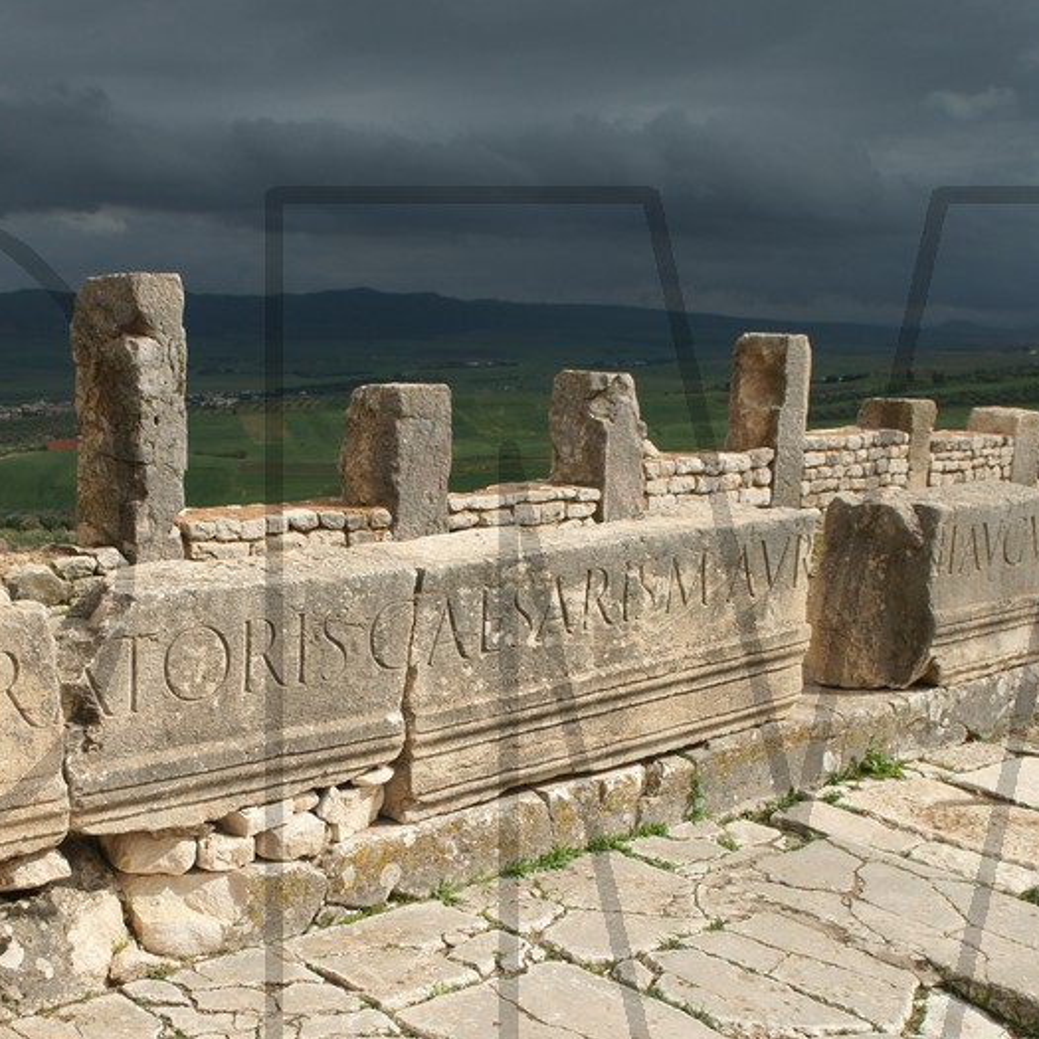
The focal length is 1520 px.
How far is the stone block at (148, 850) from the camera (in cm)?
392.2
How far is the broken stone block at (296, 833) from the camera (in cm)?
449.5
